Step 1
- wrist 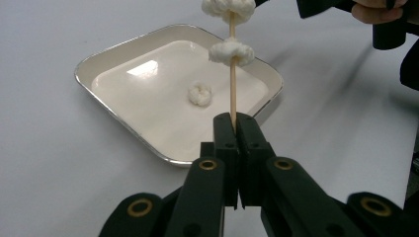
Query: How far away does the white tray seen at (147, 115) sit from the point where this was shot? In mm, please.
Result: ~181 mm
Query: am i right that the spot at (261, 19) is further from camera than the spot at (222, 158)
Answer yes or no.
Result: yes
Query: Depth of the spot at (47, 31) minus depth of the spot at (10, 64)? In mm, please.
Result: ~44 mm
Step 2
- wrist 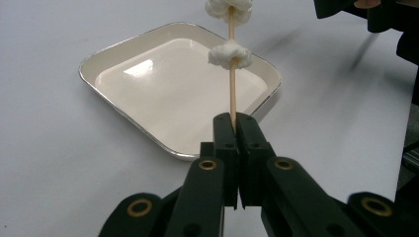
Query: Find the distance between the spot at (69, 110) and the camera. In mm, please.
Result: ~176 mm
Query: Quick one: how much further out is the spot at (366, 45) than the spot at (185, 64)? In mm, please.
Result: ~103 mm
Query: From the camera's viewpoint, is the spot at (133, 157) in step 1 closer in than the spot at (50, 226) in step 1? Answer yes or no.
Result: no
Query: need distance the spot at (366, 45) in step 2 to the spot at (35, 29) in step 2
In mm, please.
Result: ~458 mm
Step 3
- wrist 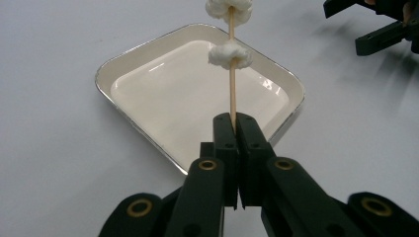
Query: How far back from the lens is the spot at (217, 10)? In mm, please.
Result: ~138 mm
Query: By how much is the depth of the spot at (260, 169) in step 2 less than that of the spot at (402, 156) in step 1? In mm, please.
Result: 118 mm
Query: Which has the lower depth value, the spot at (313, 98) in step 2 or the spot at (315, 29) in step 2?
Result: the spot at (313, 98) in step 2
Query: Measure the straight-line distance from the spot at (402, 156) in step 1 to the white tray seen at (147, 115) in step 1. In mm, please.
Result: ~225 mm
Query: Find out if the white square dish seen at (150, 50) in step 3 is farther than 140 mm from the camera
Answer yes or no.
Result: yes
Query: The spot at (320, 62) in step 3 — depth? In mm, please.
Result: ~269 mm
